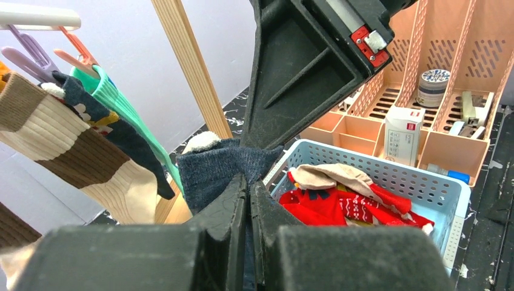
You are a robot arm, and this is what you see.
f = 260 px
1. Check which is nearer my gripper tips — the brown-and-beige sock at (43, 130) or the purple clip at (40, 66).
brown-and-beige sock
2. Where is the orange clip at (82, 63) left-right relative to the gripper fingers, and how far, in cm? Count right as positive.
-19.8
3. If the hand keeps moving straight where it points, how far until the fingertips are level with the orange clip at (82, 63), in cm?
19.0
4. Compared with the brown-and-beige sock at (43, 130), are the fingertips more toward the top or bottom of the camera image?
bottom
